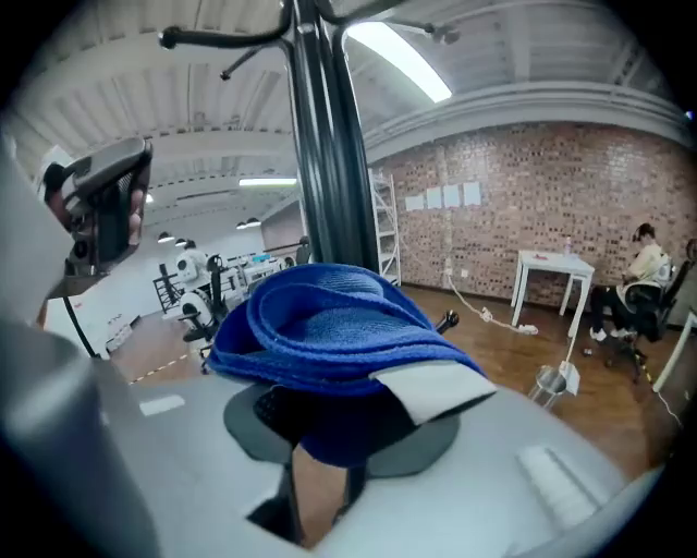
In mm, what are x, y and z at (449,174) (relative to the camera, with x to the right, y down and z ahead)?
(1336, -1300, 1743)

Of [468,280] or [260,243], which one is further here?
[260,243]

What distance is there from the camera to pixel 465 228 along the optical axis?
1.81 m

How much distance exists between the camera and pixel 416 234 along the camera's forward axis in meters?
2.37

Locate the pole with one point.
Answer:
(327, 165)

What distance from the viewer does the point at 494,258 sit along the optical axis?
5.327 feet

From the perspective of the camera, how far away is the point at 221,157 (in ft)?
7.10

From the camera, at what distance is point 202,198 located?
3.01 m

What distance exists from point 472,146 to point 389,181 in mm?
1296

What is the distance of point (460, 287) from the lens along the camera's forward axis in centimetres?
205.1

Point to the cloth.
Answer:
(327, 326)

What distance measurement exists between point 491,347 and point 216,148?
12.687 ft

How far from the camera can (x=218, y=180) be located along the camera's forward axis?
9.515ft

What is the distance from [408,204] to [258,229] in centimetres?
464.9

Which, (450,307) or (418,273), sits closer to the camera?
(450,307)

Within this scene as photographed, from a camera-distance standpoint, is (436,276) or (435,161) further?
(436,276)

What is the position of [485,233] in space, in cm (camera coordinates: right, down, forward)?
(170.8, -50.5, 164.3)

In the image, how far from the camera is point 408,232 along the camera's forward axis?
2466mm

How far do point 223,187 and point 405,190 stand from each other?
3896 millimetres
